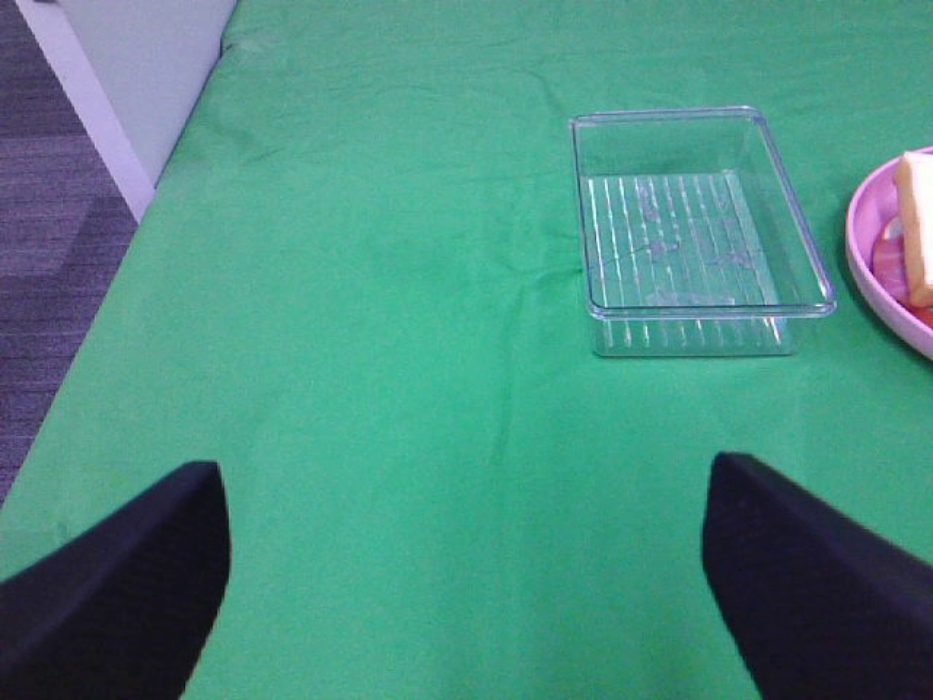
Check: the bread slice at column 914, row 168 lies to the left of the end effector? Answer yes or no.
No.
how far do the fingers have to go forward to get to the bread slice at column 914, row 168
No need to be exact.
14 in.
